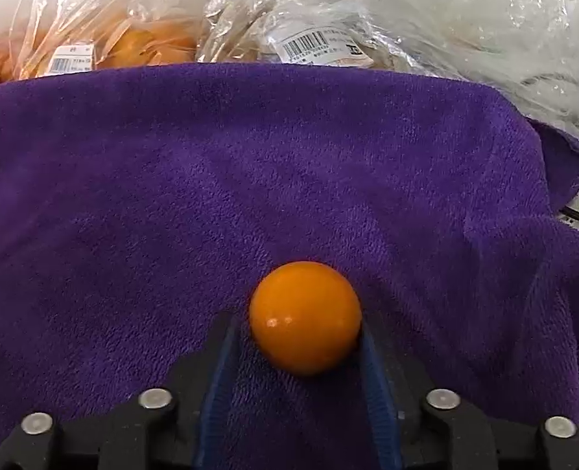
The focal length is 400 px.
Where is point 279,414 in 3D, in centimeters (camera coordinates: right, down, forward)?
(-0.3, 5.5, 11.4)

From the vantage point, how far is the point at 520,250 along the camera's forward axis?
4.41 inches

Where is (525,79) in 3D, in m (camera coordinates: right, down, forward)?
(0.151, -0.099, 0.210)

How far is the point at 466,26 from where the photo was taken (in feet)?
0.709

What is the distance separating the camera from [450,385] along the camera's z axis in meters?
0.114

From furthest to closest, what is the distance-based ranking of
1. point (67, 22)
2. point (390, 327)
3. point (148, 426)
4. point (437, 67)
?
point (67, 22) > point (437, 67) > point (390, 327) > point (148, 426)

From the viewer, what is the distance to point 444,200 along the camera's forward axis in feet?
0.529

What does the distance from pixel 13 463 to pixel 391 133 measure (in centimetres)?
18.2

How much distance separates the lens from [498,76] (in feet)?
0.686

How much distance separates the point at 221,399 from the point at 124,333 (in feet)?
0.232

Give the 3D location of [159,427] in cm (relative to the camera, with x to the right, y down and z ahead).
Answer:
(-2.5, 3.8, 6.9)

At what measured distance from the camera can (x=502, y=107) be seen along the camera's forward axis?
0.504 feet

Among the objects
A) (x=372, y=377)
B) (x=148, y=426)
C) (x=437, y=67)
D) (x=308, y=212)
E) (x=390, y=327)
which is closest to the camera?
(x=148, y=426)

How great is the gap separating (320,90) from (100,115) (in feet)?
0.405

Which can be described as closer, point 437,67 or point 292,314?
point 292,314

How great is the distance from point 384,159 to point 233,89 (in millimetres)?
81

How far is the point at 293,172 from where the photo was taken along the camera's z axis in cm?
17.8

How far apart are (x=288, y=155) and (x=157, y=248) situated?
74 mm

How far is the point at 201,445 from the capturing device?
0.220 feet

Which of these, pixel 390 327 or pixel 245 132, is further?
pixel 245 132

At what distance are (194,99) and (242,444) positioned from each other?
0.160 meters

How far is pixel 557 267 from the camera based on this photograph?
0.099 metres

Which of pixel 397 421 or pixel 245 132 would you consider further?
pixel 245 132
